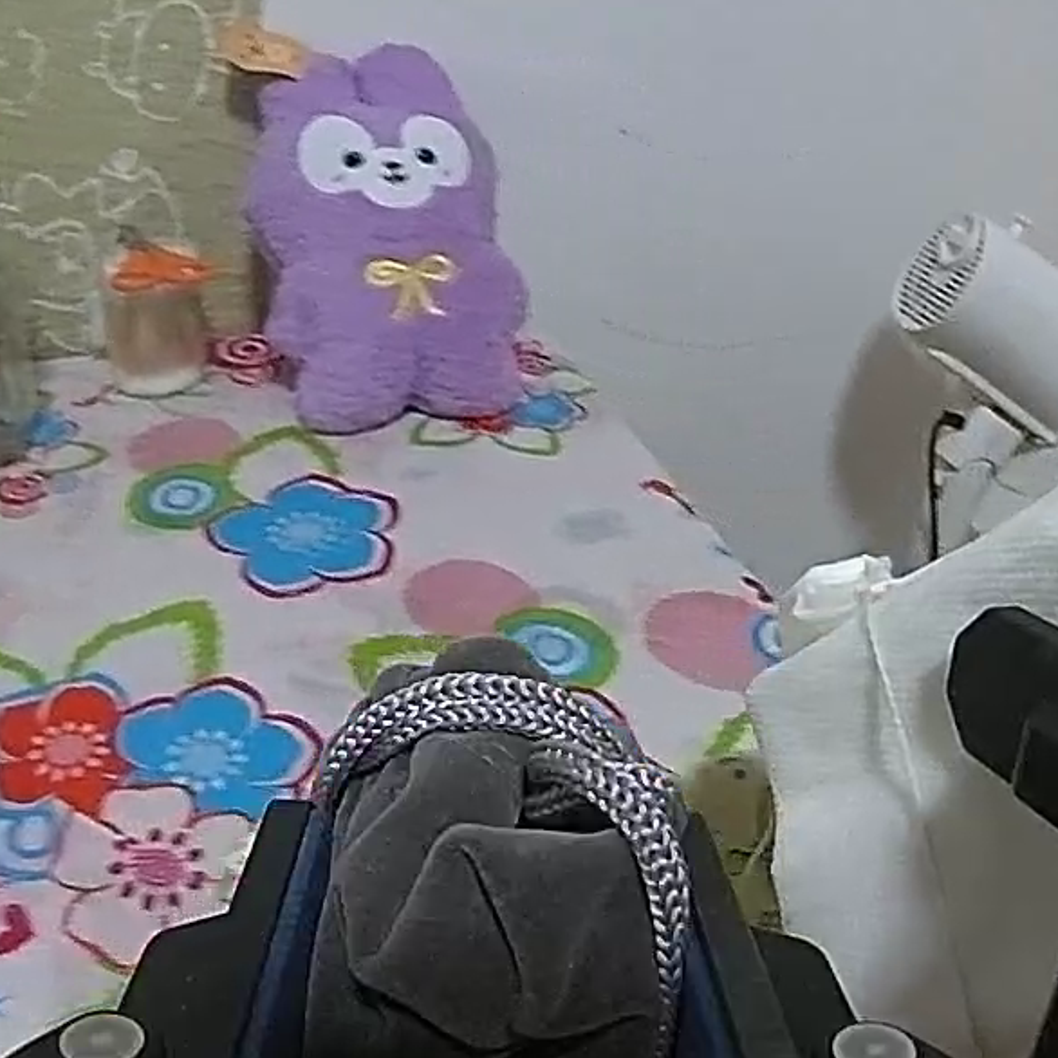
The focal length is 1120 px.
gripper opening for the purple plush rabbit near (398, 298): 120 mm
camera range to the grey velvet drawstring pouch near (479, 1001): 91 mm
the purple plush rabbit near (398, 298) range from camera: 546 mm
